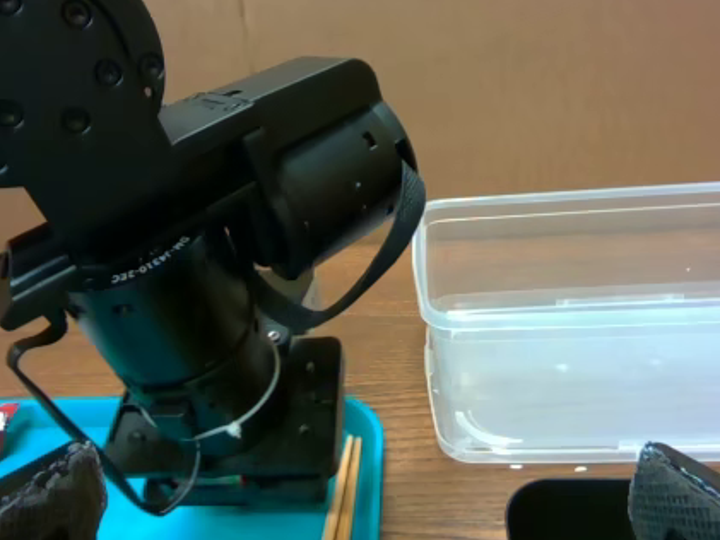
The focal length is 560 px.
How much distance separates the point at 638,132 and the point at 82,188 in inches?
22.25

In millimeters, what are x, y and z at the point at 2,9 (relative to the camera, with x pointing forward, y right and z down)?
(121, -78, -57)

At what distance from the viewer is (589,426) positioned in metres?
0.350

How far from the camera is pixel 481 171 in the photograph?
1.953ft

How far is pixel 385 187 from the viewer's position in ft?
0.668

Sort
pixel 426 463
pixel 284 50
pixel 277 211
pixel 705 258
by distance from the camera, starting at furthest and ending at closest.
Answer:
pixel 284 50 → pixel 705 258 → pixel 426 463 → pixel 277 211

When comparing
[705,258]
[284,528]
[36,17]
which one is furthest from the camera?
[705,258]

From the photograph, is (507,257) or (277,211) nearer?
(277,211)

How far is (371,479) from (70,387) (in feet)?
0.907

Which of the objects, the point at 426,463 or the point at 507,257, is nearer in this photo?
the point at 426,463

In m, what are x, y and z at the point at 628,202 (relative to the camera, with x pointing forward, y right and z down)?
(0.420, 0.205, -0.052)

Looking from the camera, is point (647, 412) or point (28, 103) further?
point (647, 412)

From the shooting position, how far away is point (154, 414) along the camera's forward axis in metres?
0.203

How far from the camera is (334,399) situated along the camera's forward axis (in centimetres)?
24.2

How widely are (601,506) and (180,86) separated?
0.532 meters

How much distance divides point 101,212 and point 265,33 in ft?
1.507

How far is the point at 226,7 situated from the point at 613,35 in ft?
1.218

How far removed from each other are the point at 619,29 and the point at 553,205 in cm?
22.3

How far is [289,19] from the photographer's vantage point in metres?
0.537

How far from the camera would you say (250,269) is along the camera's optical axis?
209 millimetres

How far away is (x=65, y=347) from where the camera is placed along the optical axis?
0.508m

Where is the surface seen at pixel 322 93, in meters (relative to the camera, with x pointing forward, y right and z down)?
(0.189, -0.013, -0.060)

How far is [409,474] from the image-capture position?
13.11 inches
